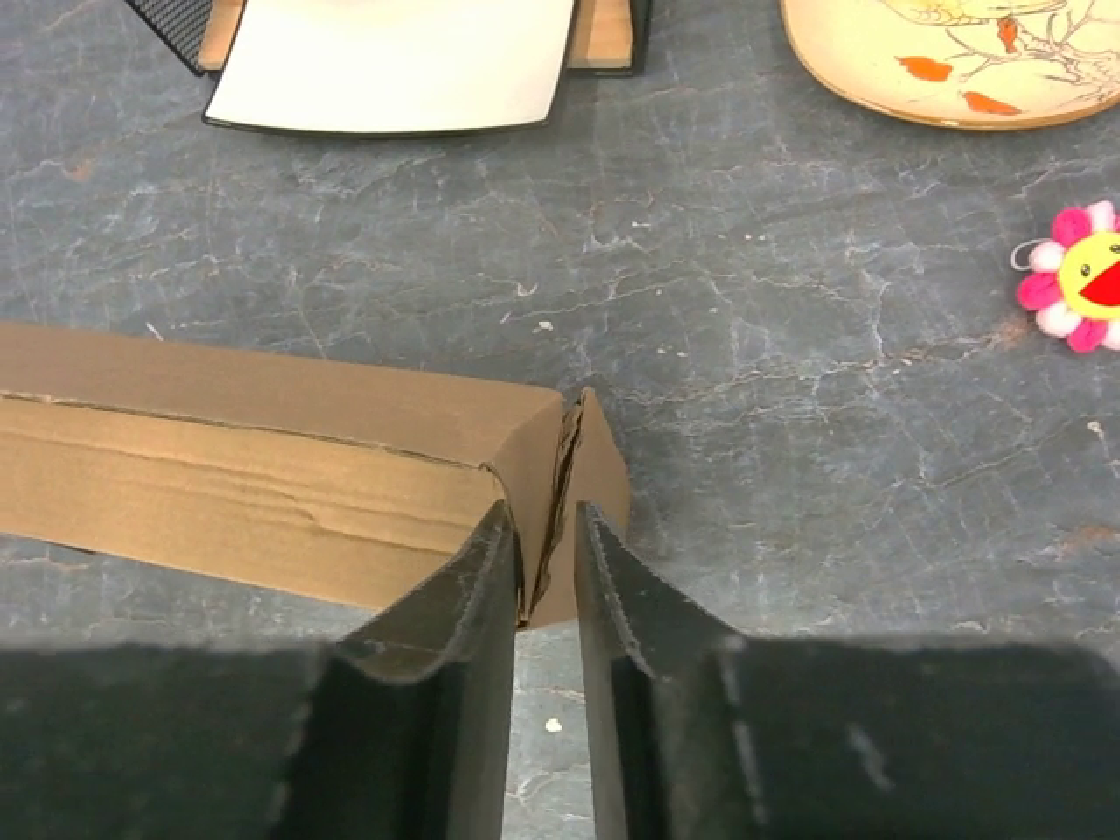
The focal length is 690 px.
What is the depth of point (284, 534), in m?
0.183
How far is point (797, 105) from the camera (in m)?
0.372
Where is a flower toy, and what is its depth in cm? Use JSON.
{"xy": [1071, 293], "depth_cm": 30.8}
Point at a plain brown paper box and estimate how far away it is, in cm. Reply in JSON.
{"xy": [305, 476], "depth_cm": 17.9}
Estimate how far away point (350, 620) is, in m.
0.358
